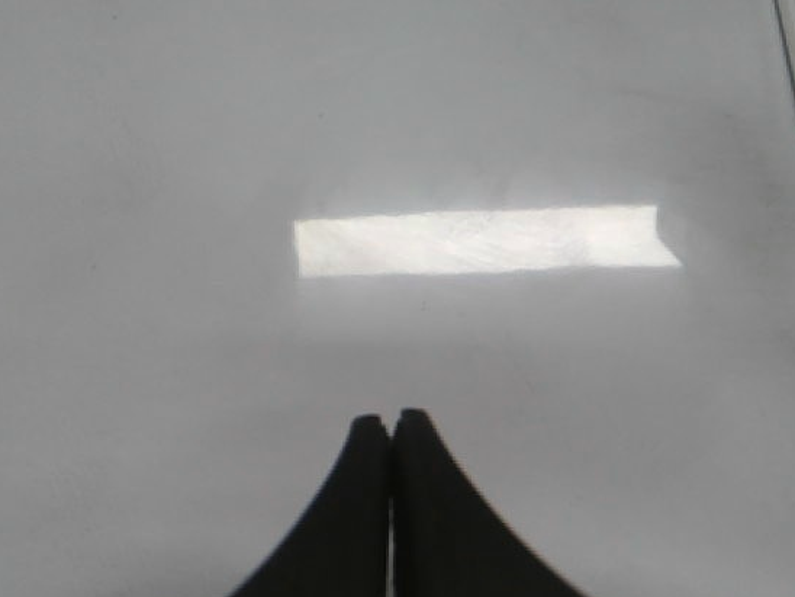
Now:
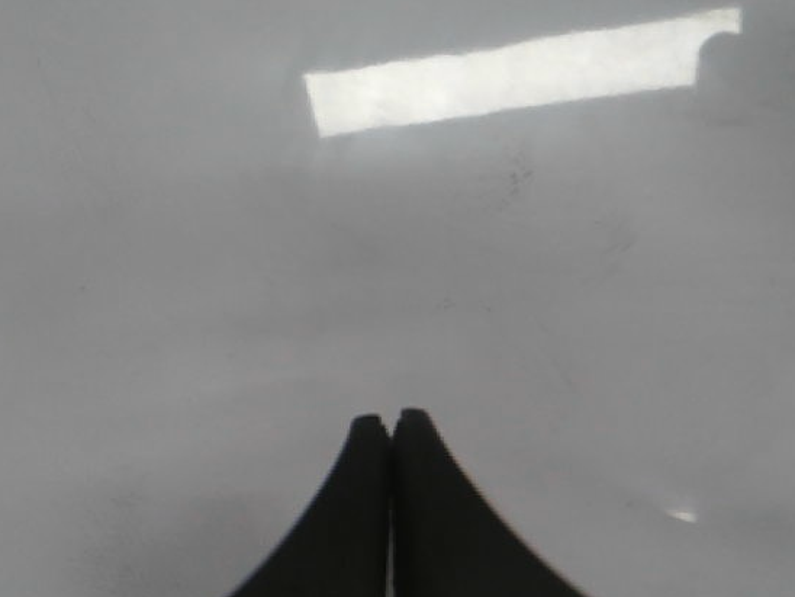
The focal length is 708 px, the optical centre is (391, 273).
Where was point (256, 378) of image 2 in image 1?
[242, 361]
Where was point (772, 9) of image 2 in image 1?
[712, 98]
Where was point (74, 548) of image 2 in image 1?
[40, 510]
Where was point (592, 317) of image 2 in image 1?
[552, 331]
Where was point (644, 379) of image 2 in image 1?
[596, 389]
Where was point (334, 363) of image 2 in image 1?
[316, 354]
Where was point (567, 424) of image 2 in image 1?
[525, 424]
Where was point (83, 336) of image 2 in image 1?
[87, 311]
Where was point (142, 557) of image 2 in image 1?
[107, 523]
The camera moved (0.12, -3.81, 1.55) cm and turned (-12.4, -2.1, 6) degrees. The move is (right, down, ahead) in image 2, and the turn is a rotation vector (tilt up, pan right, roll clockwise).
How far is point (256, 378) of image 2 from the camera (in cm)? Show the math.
Same point in image 1: (242, 361)
Lens distortion: small
Without the rotation = (242, 361) rotated by (12.4, 2.1, -6) degrees = (272, 221)
Shift in y = 221 − 378 = -157 px
Pixels from centre = 221 − 273 = -52 px
Depth = (focal length × move down − pixels from centre × move ahead) ÷ shift = (708 × (-3.81) − (-52) × 1.55) ÷ (-157) = (-2697.48 − (-80.6)) ÷ (-157) = -2616.88 ÷ (-157) = 16.7 cm
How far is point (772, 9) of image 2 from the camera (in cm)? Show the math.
Same point in image 1: (712, 98)
Lens distortion: small
Without the rotation = (712, 98) rotated by (12.4, 2.1, -6) degrees = (743, -121)
Shift in y = -121 − 9 = -130 px
Pixels from centre = -121 − 273 = -394 px
Depth = (focal length × move down − pixels from centre × move ahead) ÷ shift = (708 × (-3.81) − (-394) × 1.55) ÷ (-130) = (-2697.48 − (-610.7)) ÷ (-130) = -2086.78 ÷ (-130) = 16.1 cm
